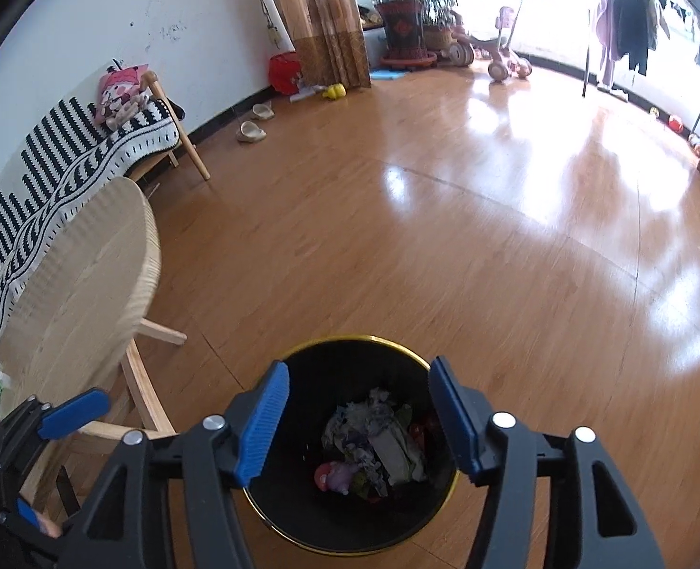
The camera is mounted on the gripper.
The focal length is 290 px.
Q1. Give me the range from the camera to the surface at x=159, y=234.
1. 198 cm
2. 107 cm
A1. 2. 107 cm

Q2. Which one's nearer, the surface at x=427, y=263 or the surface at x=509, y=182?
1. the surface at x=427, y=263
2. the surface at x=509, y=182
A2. 1. the surface at x=427, y=263

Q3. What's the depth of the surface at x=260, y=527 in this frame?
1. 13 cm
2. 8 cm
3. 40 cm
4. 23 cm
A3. 3. 40 cm

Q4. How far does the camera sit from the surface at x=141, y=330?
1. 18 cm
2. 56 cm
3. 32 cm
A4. 2. 56 cm

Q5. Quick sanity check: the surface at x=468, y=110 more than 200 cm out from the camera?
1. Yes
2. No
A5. 2. No

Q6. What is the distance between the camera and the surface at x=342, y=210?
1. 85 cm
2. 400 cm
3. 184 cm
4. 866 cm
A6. 1. 85 cm

